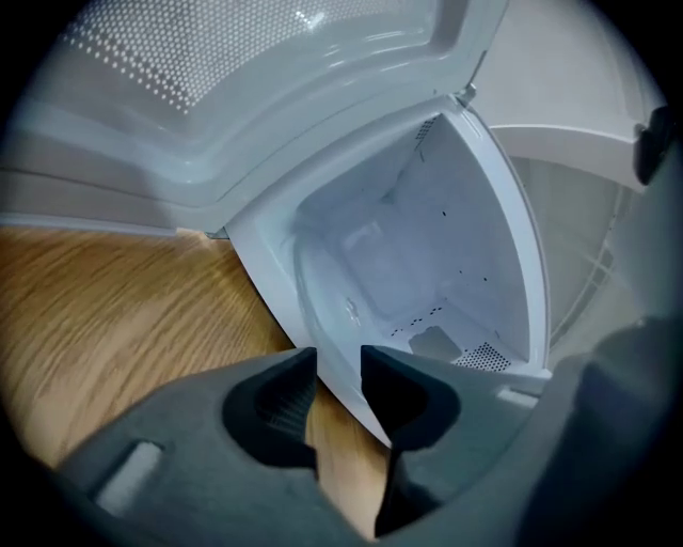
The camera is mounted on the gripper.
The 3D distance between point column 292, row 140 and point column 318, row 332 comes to 14 cm.
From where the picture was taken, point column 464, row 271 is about 23 cm away.
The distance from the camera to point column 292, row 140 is 7 cm.
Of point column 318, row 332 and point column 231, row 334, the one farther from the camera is point column 318, row 332.
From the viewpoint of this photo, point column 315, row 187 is 12 cm away.
